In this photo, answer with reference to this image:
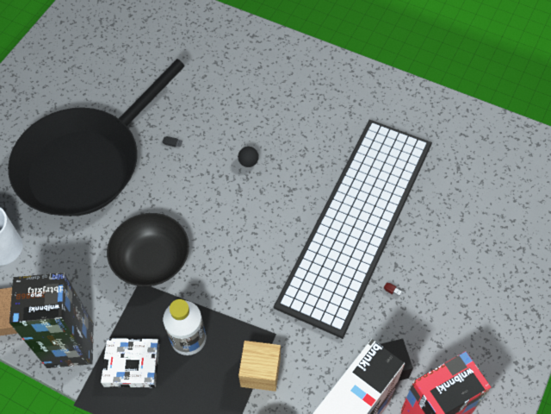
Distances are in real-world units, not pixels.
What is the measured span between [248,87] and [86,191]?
0.388 metres

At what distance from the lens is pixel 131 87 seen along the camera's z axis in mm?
1610

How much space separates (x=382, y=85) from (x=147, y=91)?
47.1 centimetres

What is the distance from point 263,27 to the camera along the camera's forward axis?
66.36 inches

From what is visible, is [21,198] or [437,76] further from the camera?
[437,76]

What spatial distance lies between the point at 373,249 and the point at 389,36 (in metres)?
1.299

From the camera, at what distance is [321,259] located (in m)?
1.392

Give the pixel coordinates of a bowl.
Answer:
[147, 249]

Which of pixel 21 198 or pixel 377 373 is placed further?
pixel 21 198

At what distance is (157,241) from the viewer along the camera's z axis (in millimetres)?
1426

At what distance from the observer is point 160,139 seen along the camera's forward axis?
1545 mm

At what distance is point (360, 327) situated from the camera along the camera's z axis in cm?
134.6

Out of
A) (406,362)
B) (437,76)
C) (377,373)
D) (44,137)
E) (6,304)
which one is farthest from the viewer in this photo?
(437,76)

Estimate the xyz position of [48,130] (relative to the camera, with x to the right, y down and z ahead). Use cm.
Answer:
(-44.0, -14.8, 153.3)

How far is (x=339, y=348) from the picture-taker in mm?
1327

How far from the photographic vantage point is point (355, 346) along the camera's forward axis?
4.361 feet

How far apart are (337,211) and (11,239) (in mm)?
578

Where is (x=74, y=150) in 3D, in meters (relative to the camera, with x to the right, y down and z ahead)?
(-0.389, -0.109, 1.531)

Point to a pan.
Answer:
[79,156]
